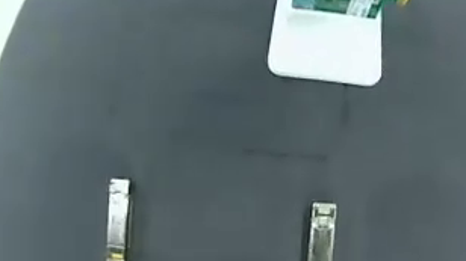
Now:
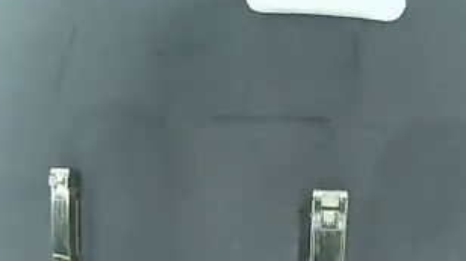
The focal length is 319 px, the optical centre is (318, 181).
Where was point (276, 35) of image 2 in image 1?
[289, 93]
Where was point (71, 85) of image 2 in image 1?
[125, 113]
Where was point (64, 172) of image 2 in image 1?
[123, 182]
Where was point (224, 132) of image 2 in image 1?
[252, 161]
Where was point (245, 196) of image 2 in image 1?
[266, 206]
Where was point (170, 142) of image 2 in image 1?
[212, 165]
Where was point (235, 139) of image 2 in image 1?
[260, 166]
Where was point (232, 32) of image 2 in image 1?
[257, 88]
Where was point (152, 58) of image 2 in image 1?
[196, 101]
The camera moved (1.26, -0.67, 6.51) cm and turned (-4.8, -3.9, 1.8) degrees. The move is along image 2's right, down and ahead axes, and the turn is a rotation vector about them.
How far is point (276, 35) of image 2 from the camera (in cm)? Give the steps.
Same point in image 1: (289, 93)
Lens distortion: too large to triangulate
Depth by eye ≈ 14.0 cm
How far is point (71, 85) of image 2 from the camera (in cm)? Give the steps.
Same point in image 1: (125, 113)
Lens distortion: too large to triangulate
Depth by eye ≈ 13.3 cm
